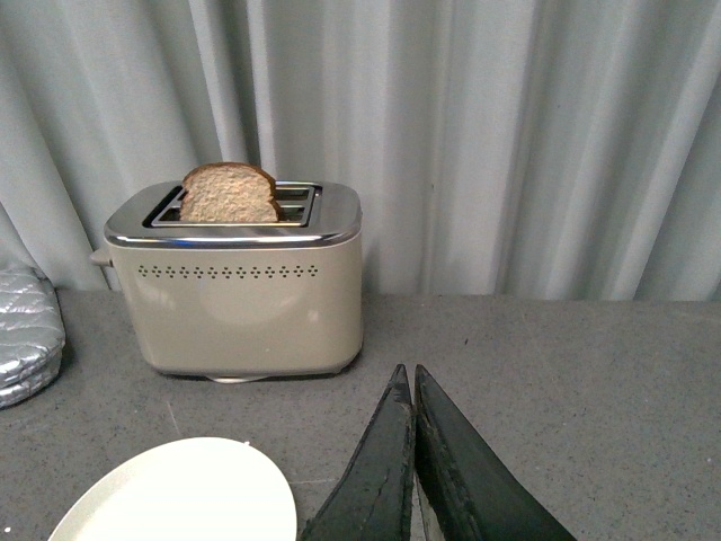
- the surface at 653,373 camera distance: 20 inches
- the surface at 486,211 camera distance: 24 inches
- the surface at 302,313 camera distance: 18 inches
